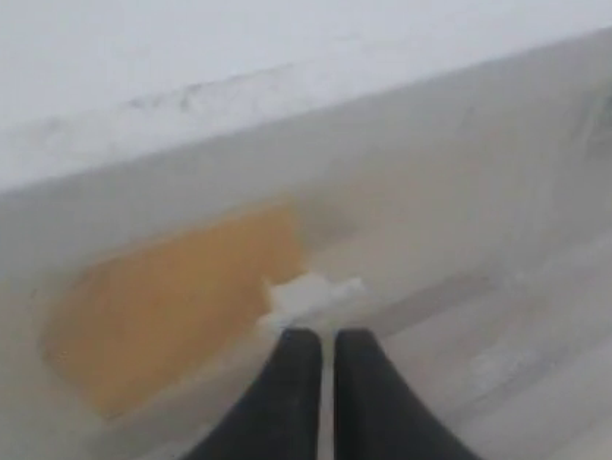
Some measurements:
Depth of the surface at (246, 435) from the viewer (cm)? Maybe 8.7cm.
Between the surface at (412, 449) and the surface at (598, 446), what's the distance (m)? approx 0.345m
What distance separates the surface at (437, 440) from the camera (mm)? Approximately 82mm.
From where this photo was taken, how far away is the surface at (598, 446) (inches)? It's 15.0in away.
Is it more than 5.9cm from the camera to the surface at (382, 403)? yes
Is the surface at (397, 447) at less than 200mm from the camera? yes
